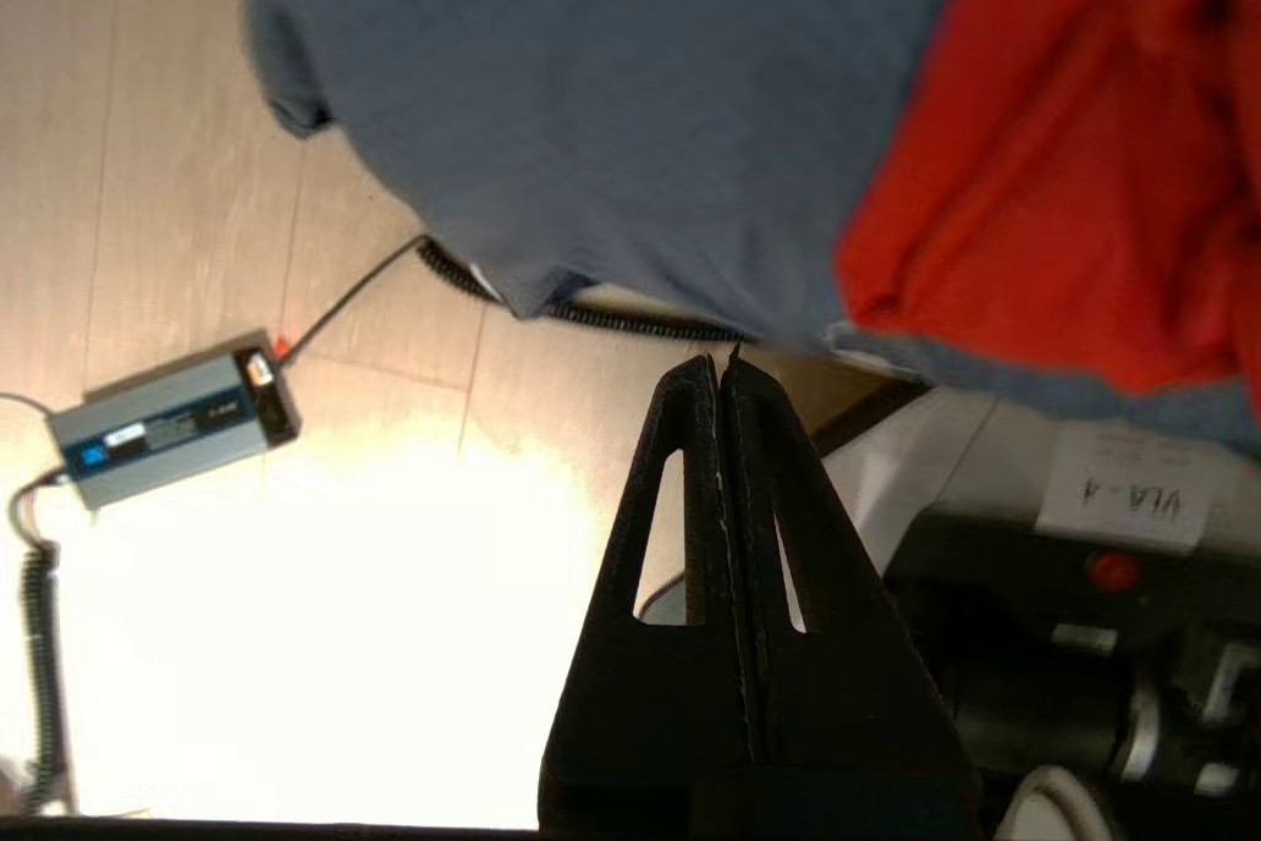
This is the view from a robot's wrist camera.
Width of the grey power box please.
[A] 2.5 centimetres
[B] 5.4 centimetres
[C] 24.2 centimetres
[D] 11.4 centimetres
[D] 11.4 centimetres

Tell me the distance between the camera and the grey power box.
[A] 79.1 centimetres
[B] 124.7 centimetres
[A] 79.1 centimetres

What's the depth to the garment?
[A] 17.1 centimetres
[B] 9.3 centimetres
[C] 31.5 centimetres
[A] 17.1 centimetres

